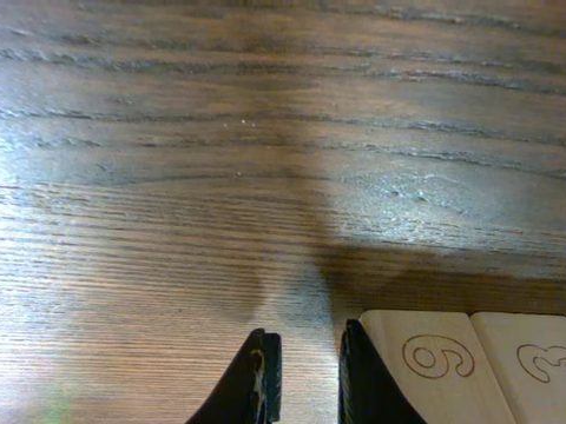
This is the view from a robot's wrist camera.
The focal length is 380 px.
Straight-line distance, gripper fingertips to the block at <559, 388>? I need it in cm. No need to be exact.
6 cm

